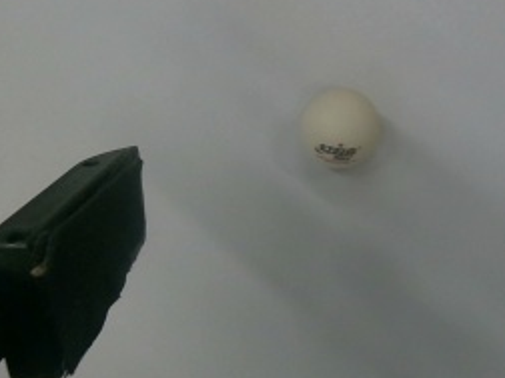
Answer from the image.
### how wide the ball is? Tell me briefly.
3.8 centimeters

